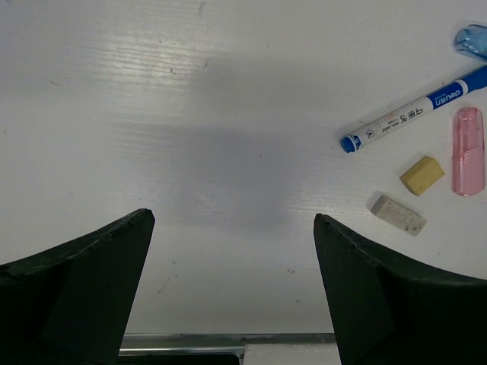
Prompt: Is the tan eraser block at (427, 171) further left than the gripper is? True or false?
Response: False.

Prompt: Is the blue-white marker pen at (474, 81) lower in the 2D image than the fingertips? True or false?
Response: False.

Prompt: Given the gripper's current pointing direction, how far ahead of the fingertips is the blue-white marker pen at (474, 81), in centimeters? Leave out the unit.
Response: 14.5

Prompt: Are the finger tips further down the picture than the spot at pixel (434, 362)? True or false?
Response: False.

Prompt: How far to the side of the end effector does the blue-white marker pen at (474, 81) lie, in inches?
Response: right: 7.9

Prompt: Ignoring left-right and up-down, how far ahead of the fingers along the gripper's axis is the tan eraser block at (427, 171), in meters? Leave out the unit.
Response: 0.103

